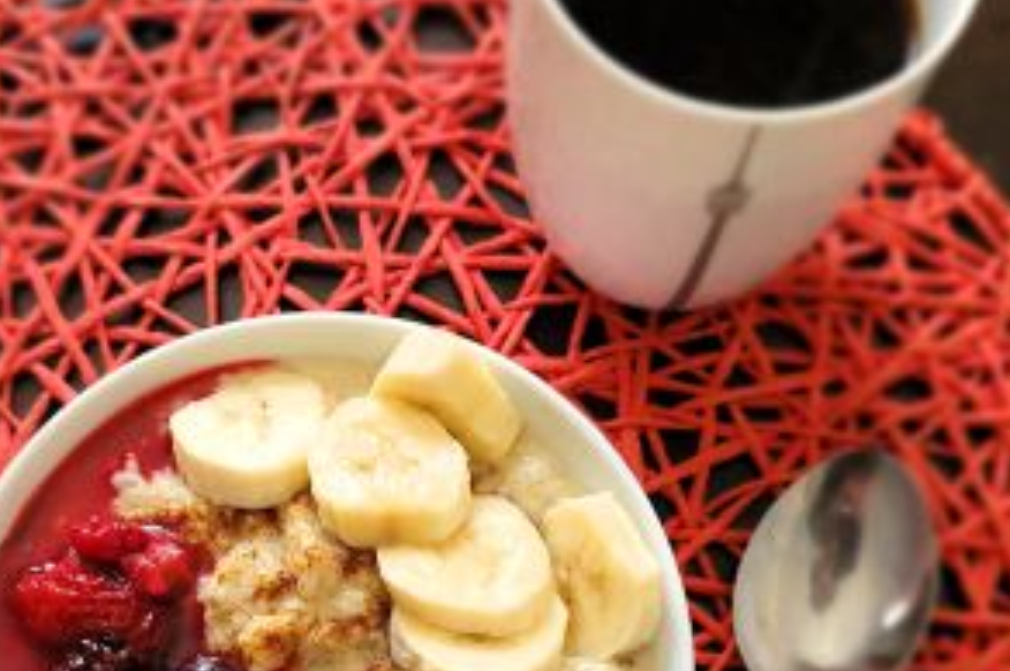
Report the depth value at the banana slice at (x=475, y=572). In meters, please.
0.427 m.
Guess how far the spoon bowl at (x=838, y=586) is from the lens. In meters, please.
0.464 m.
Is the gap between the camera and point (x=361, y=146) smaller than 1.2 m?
Yes.
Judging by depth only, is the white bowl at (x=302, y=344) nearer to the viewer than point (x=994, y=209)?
Yes.
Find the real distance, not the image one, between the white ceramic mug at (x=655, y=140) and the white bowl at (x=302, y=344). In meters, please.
0.081 m.
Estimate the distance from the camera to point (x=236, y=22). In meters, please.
0.518 m.
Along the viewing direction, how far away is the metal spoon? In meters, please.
0.457 m.
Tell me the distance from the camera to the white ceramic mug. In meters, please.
0.425 m.
